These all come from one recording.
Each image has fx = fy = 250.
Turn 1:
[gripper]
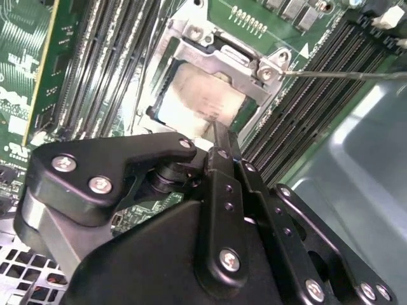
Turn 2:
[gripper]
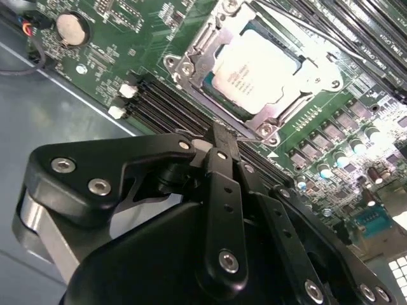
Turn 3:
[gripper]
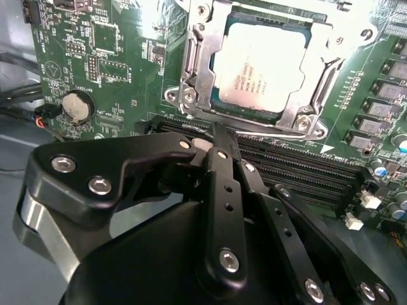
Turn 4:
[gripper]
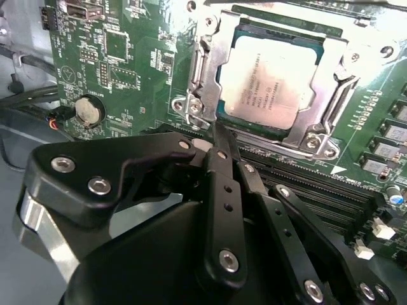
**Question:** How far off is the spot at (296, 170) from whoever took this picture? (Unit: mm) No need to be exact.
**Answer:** The spot at (296, 170) lies at roughly 156 mm from the camera.

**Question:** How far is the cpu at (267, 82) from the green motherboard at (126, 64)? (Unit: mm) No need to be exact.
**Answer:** From the cpu at (267, 82) to the green motherboard at (126, 64) it is 89 mm.

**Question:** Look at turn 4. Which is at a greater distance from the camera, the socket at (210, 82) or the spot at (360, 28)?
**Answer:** From the camera's viewpoint, the farther of the socket at (210, 82) and the spot at (360, 28) is the socket at (210, 82).

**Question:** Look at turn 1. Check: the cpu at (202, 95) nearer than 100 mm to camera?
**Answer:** nope

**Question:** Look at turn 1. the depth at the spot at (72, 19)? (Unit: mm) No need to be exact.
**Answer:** From the lens, the spot at (72, 19) is about 118 mm away.

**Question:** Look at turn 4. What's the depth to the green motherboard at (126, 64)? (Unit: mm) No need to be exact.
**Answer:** Along the camera's viewing axis, the green motherboard at (126, 64) is 159 mm out.

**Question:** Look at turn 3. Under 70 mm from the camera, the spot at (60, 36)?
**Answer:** nope

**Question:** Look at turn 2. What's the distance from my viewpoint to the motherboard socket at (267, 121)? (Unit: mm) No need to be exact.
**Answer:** Seen from the camera, the motherboard socket at (267, 121) lies at a depth of 178 mm.

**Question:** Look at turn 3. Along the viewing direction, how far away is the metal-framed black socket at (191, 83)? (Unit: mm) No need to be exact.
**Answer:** The estimated depth of the metal-framed black socket at (191, 83) from the camera is 151 mm.

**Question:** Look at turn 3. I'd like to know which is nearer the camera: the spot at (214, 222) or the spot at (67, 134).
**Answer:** Between the spot at (214, 222) and the spot at (67, 134), the lens is nearest to the spot at (214, 222).

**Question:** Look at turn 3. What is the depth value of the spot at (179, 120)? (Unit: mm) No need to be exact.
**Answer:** The camera is separated from the spot at (179, 120) by 172 mm.

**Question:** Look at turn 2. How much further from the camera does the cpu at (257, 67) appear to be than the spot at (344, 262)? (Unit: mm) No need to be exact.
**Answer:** The distance from the camera to the cpu at (257, 67) exceeds that to the spot at (344, 262) by 69 mm.

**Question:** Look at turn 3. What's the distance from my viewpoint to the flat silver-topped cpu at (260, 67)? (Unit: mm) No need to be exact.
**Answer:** The photo places the flat silver-topped cpu at (260, 67) at a depth of 135 mm.

